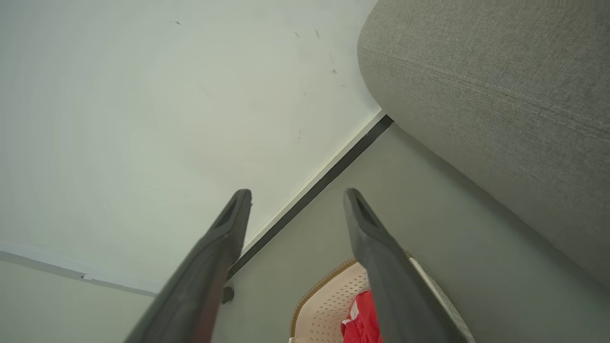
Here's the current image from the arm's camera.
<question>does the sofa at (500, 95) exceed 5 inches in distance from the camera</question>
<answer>Yes</answer>
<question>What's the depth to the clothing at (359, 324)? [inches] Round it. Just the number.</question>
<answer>17</answer>
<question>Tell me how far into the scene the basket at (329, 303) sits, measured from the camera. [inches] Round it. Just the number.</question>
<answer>20</answer>
